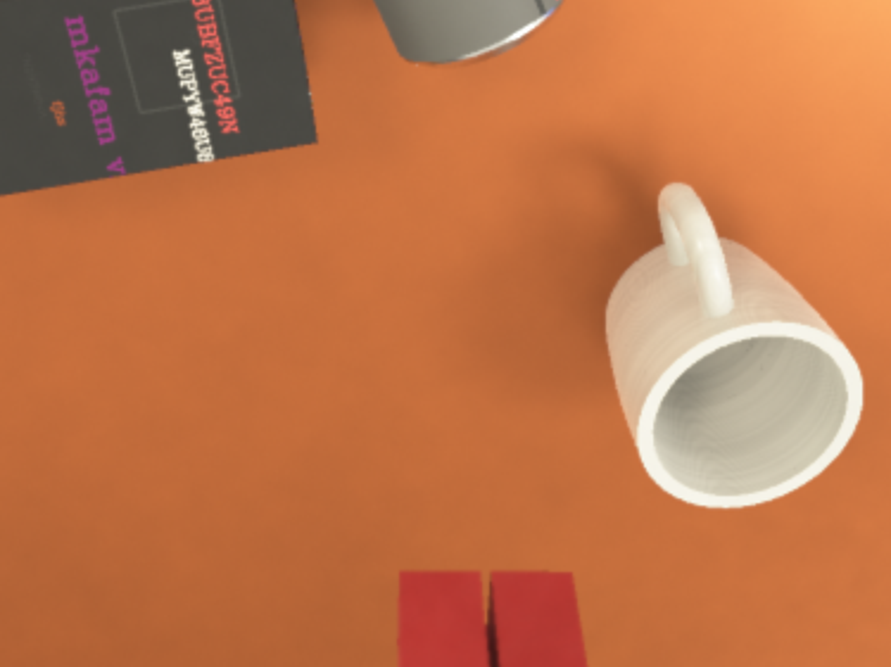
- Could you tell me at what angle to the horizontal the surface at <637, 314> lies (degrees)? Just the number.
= 84
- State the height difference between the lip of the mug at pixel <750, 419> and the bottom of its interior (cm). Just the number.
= 6
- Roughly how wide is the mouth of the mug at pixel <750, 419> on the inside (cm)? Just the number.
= 6
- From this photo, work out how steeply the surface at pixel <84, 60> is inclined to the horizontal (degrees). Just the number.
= 0
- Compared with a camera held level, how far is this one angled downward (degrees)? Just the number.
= 56
